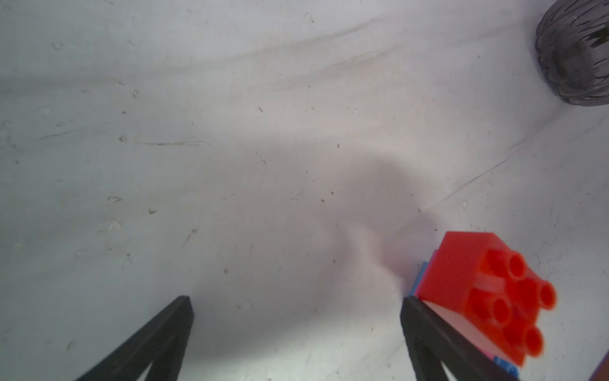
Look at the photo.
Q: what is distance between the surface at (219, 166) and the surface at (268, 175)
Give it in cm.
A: About 2.6 centimeters
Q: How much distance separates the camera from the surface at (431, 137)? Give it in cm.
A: About 15.1 centimeters
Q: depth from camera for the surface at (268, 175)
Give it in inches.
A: About 4.6 inches
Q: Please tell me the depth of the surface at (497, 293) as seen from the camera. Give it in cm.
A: About 7.5 centimeters
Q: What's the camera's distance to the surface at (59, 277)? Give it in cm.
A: About 8.7 centimeters
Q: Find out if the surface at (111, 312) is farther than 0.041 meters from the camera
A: Yes
